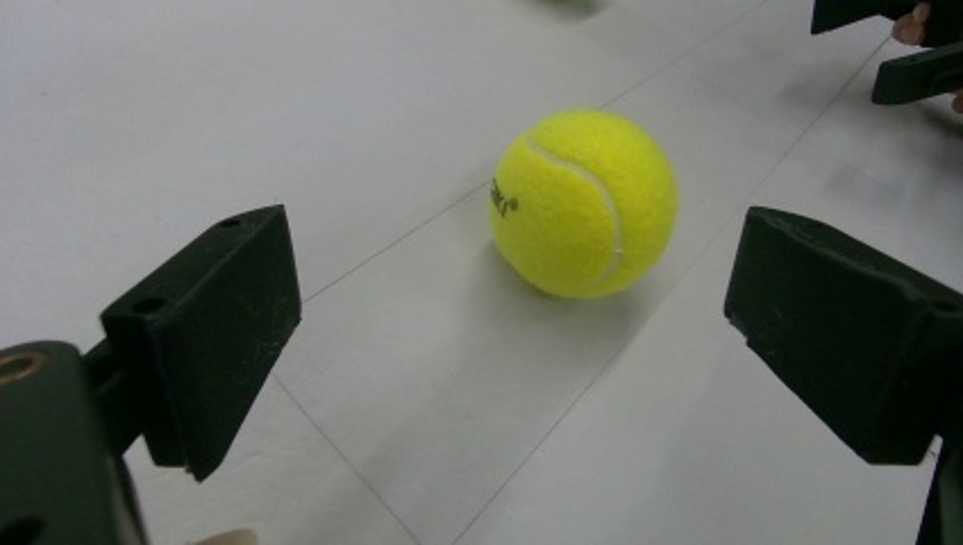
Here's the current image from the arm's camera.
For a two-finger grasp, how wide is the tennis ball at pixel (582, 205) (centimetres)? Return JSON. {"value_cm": 6.2}
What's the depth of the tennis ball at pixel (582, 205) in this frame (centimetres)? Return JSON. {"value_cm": 15.0}
